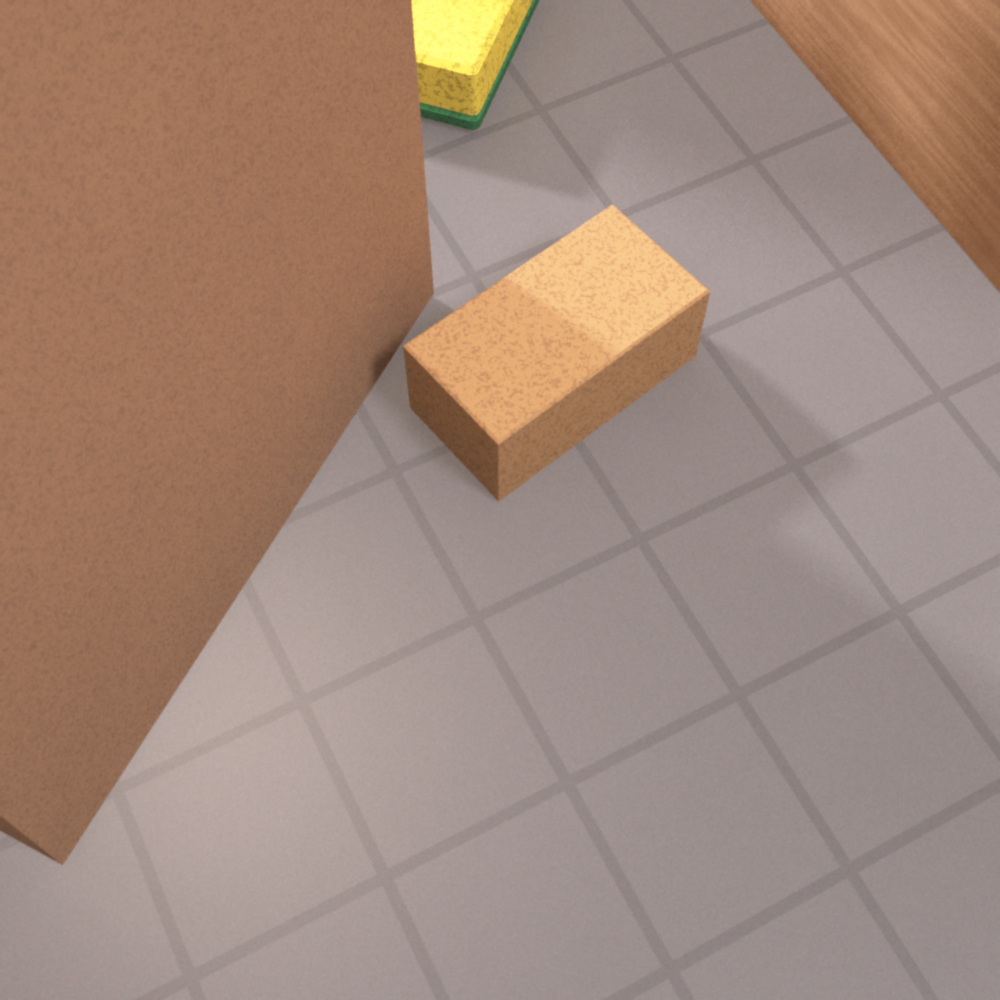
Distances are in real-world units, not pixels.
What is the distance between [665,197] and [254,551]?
0.182 meters

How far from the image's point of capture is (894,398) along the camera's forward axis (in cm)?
41.0

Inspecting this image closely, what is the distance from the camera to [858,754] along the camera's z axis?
35.8 cm

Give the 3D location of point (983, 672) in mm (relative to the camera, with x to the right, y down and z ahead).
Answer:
(132, 47, 368)

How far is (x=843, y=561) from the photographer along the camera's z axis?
0.384 meters

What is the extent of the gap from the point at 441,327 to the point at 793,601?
0.410 ft

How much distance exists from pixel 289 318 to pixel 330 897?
14.5cm

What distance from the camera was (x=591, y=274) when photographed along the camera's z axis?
389 millimetres

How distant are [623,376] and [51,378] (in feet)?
0.602

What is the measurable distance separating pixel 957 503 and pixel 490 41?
20.8cm

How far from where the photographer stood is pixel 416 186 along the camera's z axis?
0.376m

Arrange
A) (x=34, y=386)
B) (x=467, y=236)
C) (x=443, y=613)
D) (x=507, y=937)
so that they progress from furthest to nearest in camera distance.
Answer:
(x=467, y=236) → (x=443, y=613) → (x=507, y=937) → (x=34, y=386)

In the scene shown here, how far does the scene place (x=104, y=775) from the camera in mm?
344

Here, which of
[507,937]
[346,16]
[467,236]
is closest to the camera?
[346,16]

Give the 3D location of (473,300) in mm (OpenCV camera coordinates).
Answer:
(-8, -57, 385)

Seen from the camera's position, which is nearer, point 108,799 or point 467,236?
point 108,799

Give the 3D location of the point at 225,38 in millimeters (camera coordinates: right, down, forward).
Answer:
(-52, -87, 255)

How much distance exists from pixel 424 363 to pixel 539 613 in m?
0.076

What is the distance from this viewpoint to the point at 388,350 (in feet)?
1.343

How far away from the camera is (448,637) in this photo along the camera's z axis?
0.374 m

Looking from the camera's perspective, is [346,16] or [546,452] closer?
[346,16]

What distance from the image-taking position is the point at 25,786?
1.003 ft

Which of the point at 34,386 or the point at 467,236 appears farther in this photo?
the point at 467,236
